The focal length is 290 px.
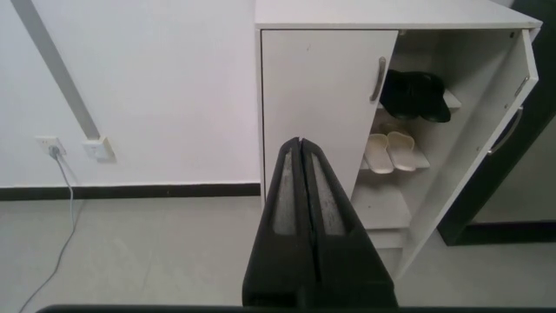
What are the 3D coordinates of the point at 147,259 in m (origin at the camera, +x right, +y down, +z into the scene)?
(-0.512, 0.389, 1.109)

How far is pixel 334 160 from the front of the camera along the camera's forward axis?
0.794 metres

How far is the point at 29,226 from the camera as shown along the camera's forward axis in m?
1.195

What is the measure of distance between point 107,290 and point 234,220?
52.7 centimetres

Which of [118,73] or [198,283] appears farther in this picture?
[198,283]

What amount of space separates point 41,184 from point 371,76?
4.638ft

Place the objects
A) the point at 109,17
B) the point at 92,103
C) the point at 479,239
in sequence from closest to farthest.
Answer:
the point at 109,17 → the point at 92,103 → the point at 479,239

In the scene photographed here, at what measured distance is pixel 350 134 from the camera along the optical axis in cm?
73.7

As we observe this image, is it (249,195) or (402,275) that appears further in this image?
(249,195)

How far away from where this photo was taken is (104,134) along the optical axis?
1067 millimetres

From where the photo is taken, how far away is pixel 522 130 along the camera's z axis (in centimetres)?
81.4

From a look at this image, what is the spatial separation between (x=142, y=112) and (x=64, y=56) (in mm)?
271

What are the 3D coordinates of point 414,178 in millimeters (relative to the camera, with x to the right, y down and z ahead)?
(508, 68, 1048)

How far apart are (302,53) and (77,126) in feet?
3.020

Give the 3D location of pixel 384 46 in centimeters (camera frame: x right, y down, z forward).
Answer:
(22.1, -23.5, 58.4)

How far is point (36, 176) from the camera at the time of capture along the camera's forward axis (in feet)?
3.926

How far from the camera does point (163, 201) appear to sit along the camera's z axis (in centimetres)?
130.0

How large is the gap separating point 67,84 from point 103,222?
0.596 metres

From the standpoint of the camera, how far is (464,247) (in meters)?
1.179

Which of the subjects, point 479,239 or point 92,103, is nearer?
point 92,103

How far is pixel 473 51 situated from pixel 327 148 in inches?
17.97

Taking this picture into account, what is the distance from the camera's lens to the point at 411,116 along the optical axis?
2.356 ft

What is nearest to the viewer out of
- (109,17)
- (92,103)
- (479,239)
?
(109,17)
